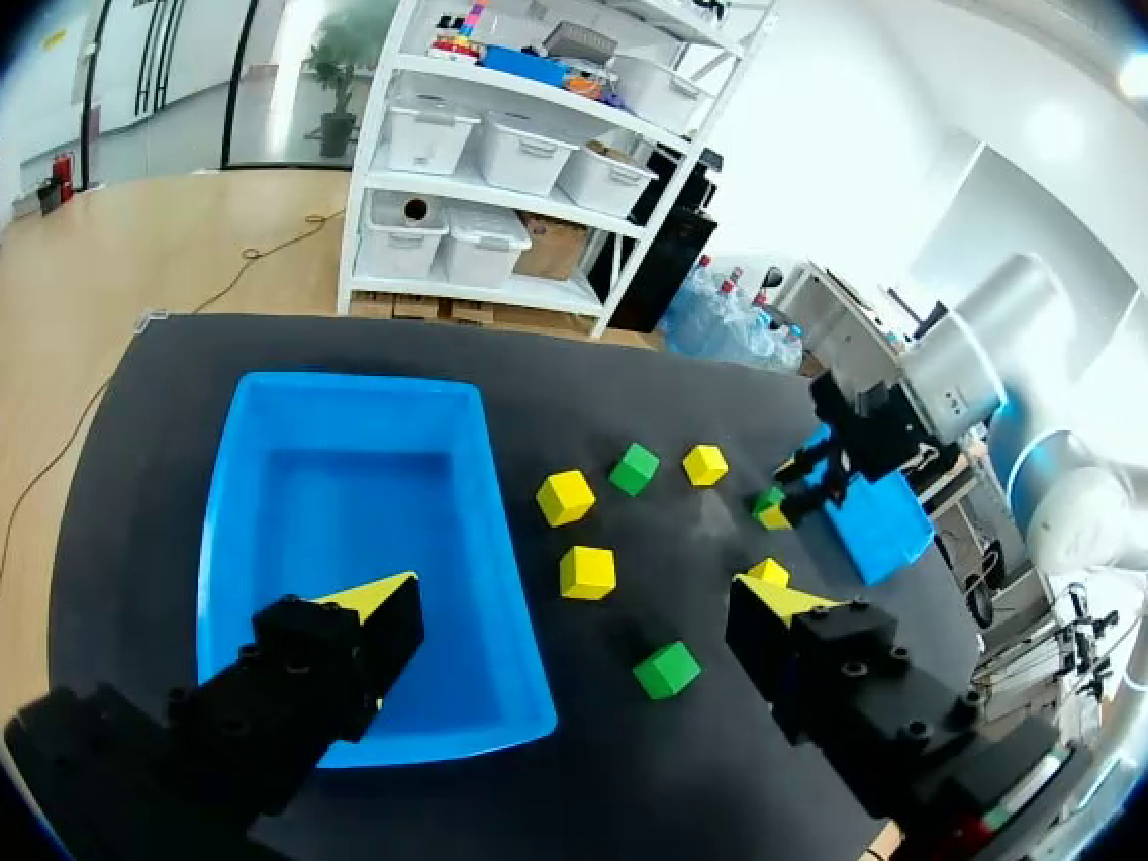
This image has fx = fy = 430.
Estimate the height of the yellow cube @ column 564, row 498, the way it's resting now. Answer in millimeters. Its top is 28 mm up.
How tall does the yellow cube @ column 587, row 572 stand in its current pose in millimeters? Its top is 28 mm up.
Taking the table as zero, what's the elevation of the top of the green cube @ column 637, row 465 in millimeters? Its top is 28 mm up.
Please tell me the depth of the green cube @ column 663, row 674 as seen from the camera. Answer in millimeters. Maybe 245 mm.
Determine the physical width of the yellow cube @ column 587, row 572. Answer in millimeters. 37 mm
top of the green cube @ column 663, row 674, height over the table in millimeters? It reaches 29 mm.
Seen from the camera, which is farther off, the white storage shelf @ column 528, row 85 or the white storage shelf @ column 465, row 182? The white storage shelf @ column 465, row 182 is the more distant one.
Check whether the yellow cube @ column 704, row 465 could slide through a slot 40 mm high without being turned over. Yep
